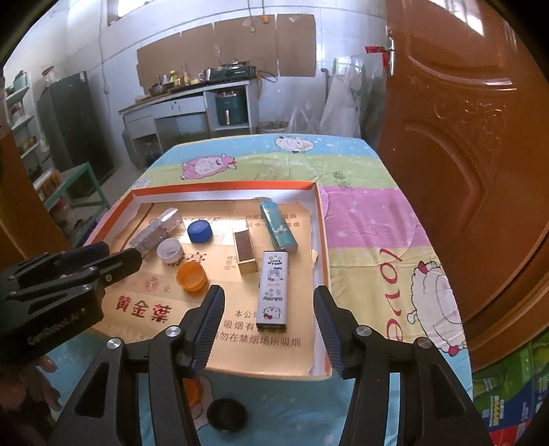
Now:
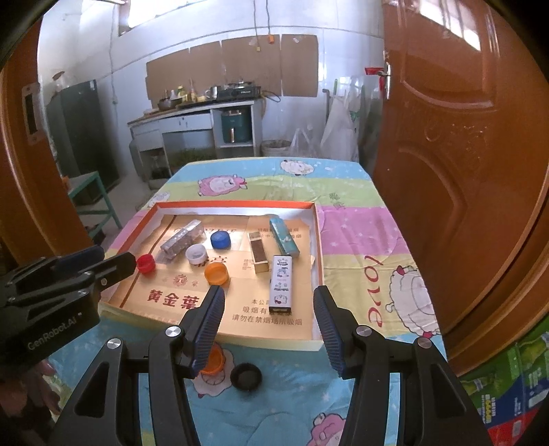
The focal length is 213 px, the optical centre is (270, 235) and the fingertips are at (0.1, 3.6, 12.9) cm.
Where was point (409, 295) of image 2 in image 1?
[433, 300]
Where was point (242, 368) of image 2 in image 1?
[222, 403]
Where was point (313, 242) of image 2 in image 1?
[314, 231]
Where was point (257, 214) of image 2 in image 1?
[245, 197]
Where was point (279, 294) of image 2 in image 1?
[270, 305]
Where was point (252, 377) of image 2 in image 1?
[235, 415]
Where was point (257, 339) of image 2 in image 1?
[242, 365]
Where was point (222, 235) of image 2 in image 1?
[201, 226]
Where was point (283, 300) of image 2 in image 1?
[276, 314]
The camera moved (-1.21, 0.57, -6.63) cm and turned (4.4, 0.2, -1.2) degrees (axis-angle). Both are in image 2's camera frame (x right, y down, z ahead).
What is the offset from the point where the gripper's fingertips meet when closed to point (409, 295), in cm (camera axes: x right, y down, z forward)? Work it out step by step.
Match in image 1: (433, 300)
Lens distortion: too large to triangulate
Estimated depth ≈ 23.0 cm
Right of the camera ≈ 18.4 cm
Down from the camera ≈ 8.1 cm
Offset = (right, down, depth) − fingertips = (18.4, 8.1, 23.0) − (0.1, 3.6, 12.9) = (18.3, 4.5, 10.1) cm
Between the fingers? no
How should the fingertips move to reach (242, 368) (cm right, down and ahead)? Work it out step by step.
Match in image 1: (222, 403)
Lens distortion: too large to triangulate
Estimated depth ≈ 17.3 cm
Right of the camera ≈ -2.7 cm
Down from the camera ≈ 12.7 cm
Offset = (right, down, depth) − fingertips = (-2.7, 12.7, 17.3) − (0.1, 3.6, 12.9) = (-2.8, 9.1, 4.4) cm
Between the fingers? no
